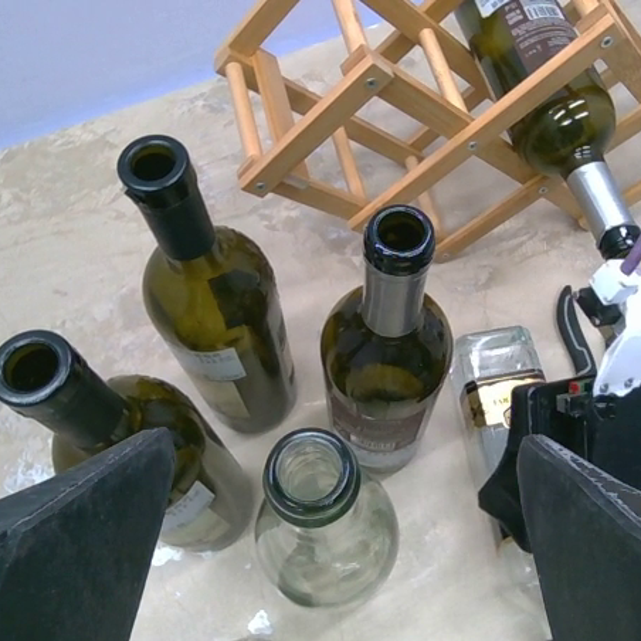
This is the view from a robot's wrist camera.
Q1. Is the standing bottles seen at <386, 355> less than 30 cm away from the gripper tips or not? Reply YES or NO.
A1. YES.

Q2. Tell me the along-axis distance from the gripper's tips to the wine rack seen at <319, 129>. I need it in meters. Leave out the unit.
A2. 0.27

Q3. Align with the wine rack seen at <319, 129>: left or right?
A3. left

